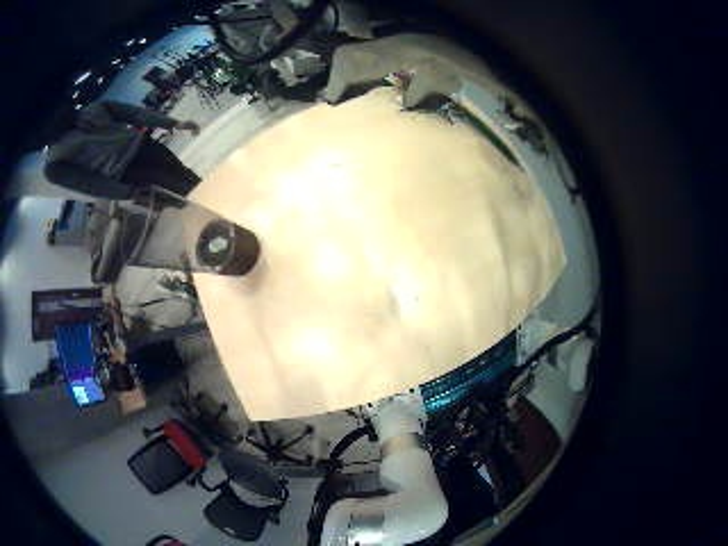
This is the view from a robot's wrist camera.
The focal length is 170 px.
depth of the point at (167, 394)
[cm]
162.1 cm
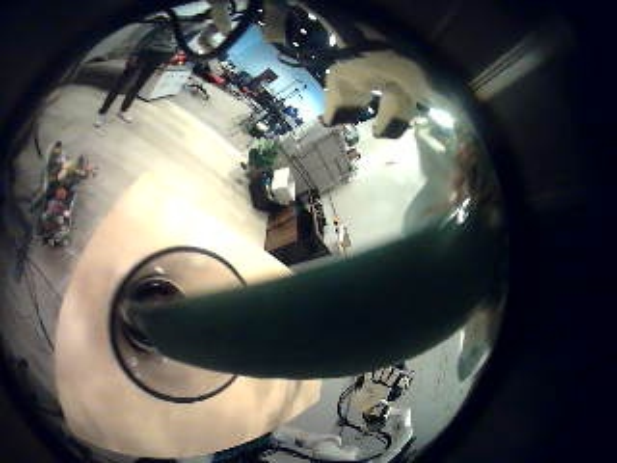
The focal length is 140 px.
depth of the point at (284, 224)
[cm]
175.1 cm
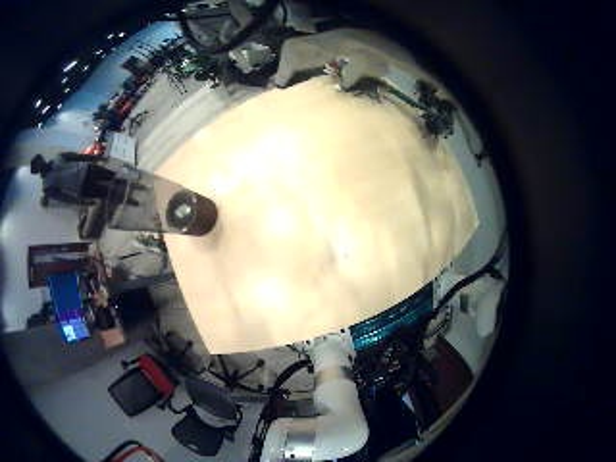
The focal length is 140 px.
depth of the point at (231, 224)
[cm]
38.1 cm
